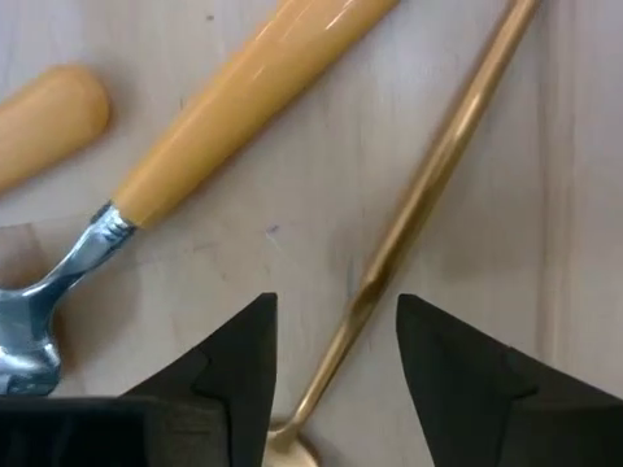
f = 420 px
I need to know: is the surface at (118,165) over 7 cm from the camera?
yes
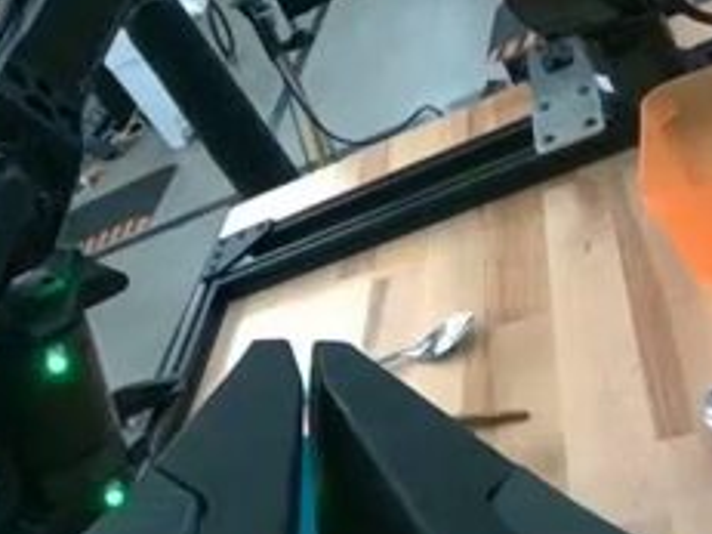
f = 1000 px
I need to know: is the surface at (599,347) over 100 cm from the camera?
no
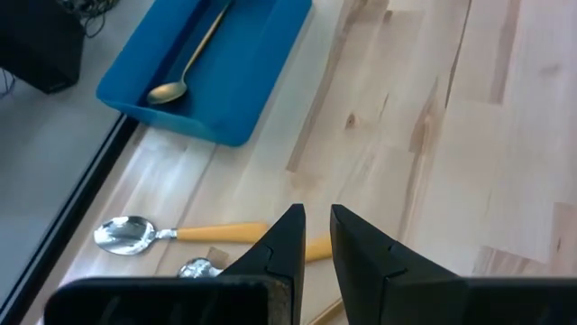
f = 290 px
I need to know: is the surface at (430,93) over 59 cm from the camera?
no
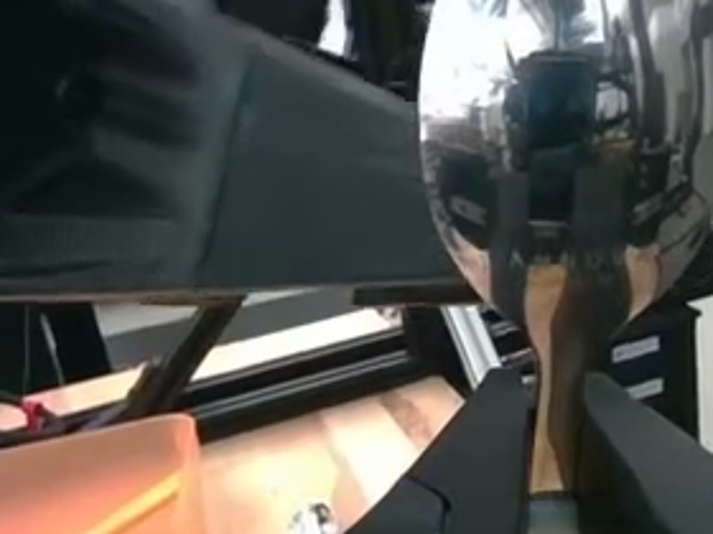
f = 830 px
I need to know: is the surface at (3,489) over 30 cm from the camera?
yes
